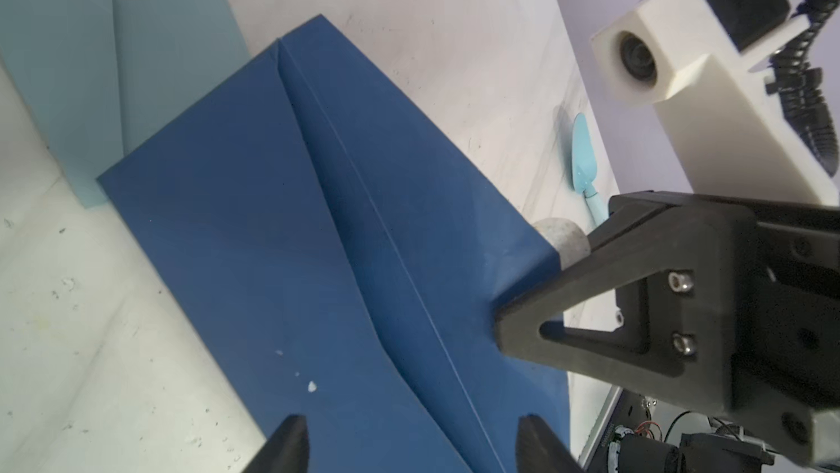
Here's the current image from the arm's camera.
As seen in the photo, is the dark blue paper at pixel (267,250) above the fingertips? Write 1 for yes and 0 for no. 1
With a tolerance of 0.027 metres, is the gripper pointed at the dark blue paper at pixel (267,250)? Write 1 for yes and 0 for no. 0
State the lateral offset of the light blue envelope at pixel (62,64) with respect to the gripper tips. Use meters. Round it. left: 0.17
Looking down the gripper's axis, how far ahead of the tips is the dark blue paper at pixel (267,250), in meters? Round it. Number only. 0.07
